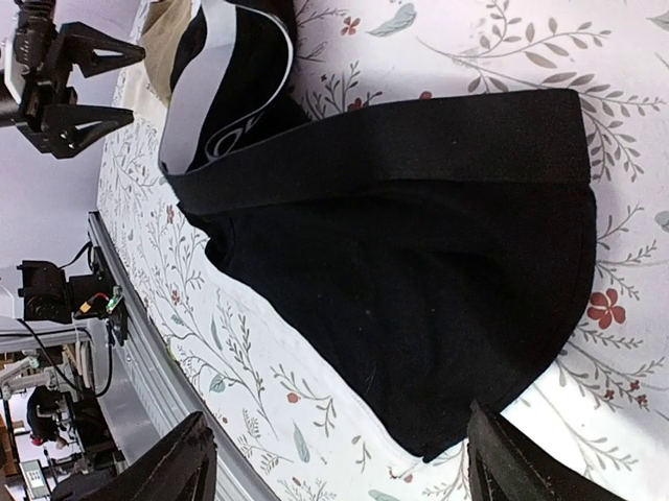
Straight-line range from the fingertips to the cloth at <168, 18>: 15.8 in.
The left/right displacement of the black fabric at <416, 234> relative to the tool tip is 1.2 in right.
Measured in the wrist cam image, the black fabric at <416, 234>'s vertical distance from the end effector's aim line is 1.3 in up.
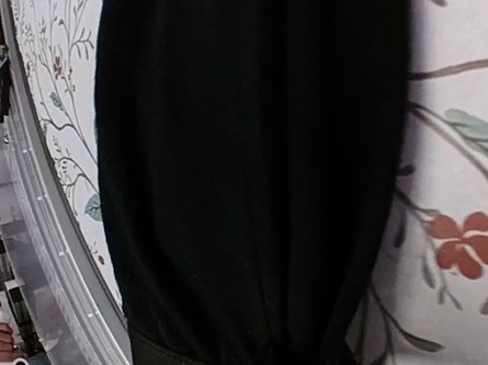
Straight-line range from the fingertips to the cloth at <254, 40>: 3.2 in.
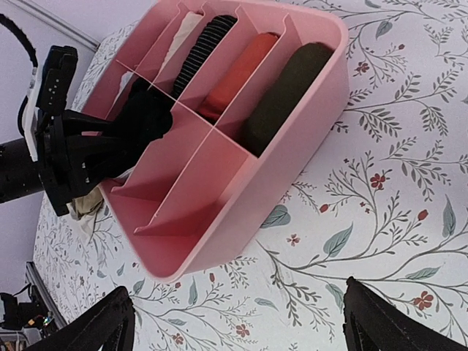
Straight-line range from the fingertips to the dark green roll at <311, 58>: 7.0 in.
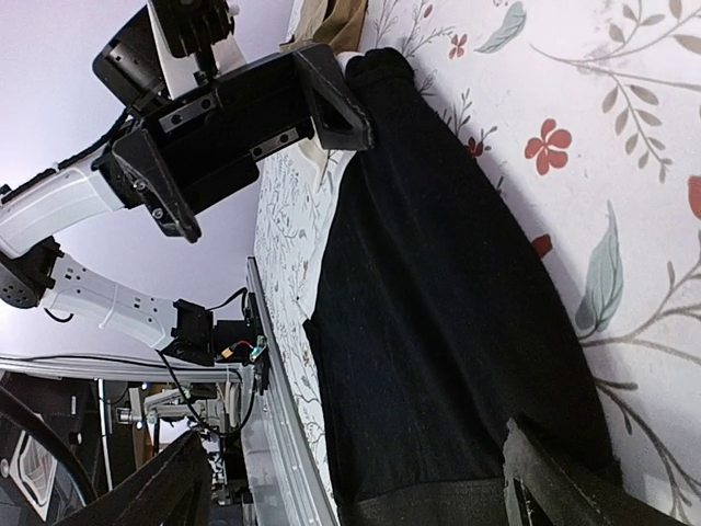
Straight-line range from the fingertips to the cloth at <439, 331>: 2.2 in.
